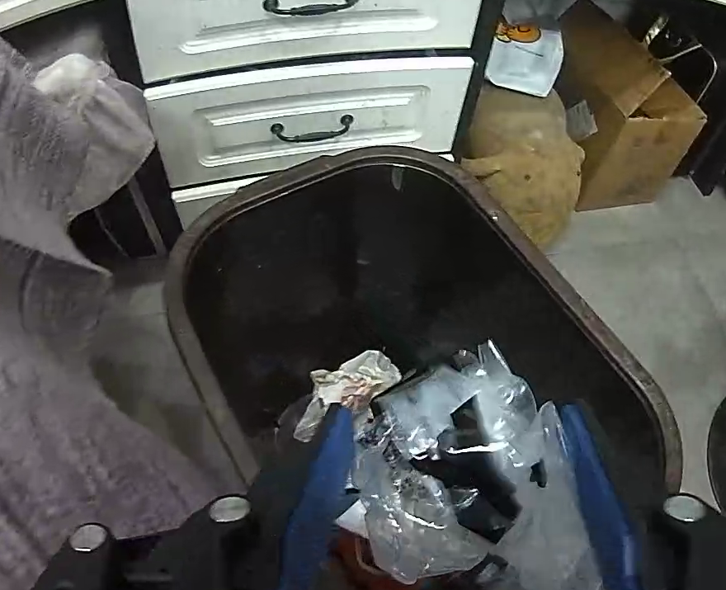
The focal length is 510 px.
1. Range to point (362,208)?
Approximately 35.7 cm
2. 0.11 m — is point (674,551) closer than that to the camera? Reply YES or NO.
YES
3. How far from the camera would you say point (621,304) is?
Approximately 89.3 cm
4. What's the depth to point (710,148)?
Approximately 98.3 cm
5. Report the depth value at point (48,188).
Approximately 21.9 cm
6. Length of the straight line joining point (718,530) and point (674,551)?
Approximately 0.8 cm
